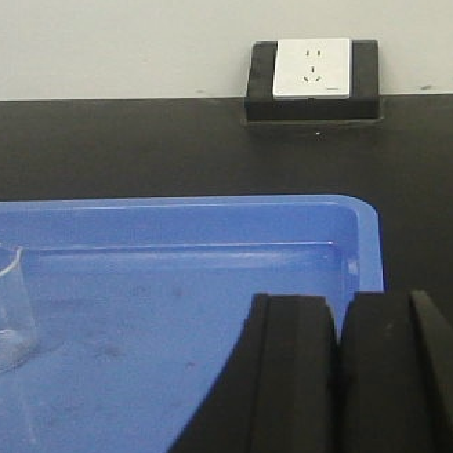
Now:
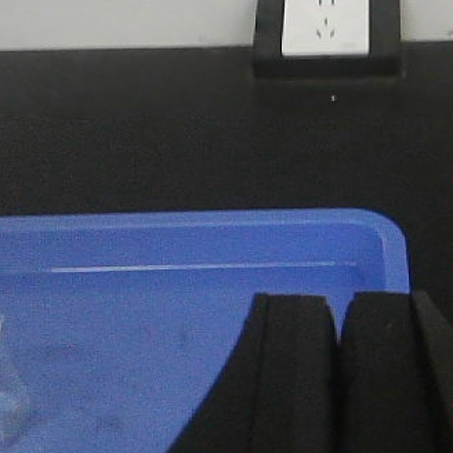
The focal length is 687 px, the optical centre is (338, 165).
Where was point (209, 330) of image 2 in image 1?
[200, 288]
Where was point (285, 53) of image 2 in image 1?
[275, 94]
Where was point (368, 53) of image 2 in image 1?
[349, 96]
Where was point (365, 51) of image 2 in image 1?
[346, 94]
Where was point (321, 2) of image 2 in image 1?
[308, 53]
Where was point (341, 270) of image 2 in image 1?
[321, 248]
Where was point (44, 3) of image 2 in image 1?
[60, 57]
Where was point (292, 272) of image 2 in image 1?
[276, 250]
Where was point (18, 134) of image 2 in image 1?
[30, 158]
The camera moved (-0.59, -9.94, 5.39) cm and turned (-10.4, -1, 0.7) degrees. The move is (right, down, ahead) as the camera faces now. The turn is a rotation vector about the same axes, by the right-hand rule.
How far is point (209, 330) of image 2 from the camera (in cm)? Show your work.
Same point in image 1: (200, 288)
Lens distortion: small
With the camera's turn undone = (200, 288) rotated by (10.4, 1, -0.7) degrees = (215, 163)
Parallax in y = 163 − 330 = -167 px
Pixels from centre = 163 − 165 = -2 px
Depth = (focal length × move down − pixels from centre × move ahead) / parallax = (687 × (-9.94) − (-2) × 5.39) / (-167) = (-6828.78 − (-10.78)) / (-167) = -6818 / (-167) = 40.8 cm
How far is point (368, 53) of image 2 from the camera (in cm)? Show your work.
Same point in image 1: (349, 96)
Lens distortion: small
With the camera's turn undone = (349, 96) rotated by (10.4, 1, -0.7) degrees = (360, -34)
Parallax in y = -34 − 53 = -87 px
Pixels from centre = -34 − 165 = -199 px
Depth = (focal length × move down − pixels from centre × move ahead) / parallax = (687 × (-9.94) − (-199) × 5.39) / (-87) = (-6828.78 − (-1072.61)) / (-87) = -5756.17 / (-87) = 66.2 cm
